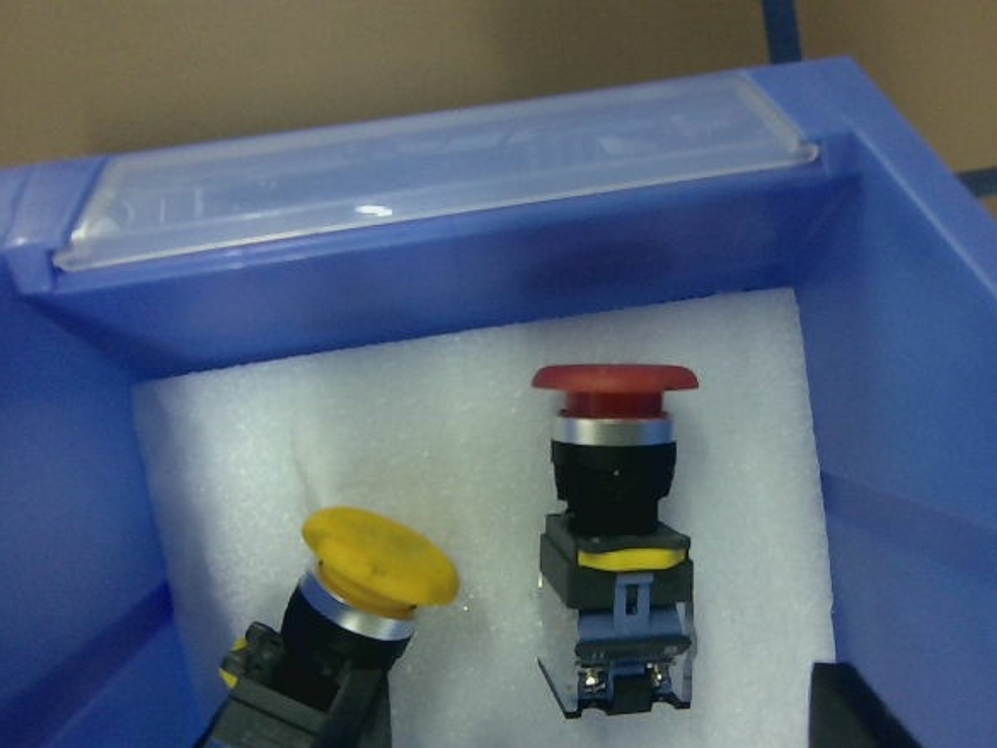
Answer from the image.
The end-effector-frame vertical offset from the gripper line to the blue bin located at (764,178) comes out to 10.6 centimetres up.
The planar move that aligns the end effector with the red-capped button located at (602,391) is 0.3 centimetres to the right and 6.1 centimetres up.
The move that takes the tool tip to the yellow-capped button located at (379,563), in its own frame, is 4.6 centimetres to the left, 2.3 centimetres up and 1.5 centimetres forward.
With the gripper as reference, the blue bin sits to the right.
